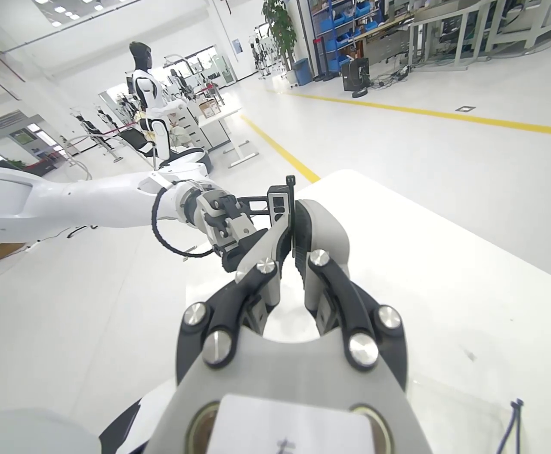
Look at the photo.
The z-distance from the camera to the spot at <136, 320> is 1.4 meters.
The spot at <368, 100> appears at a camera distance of 2.9 meters.
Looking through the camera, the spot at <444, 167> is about 1.5 meters away.
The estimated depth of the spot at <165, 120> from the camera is 2.4 meters.
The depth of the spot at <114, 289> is 1.7 meters.
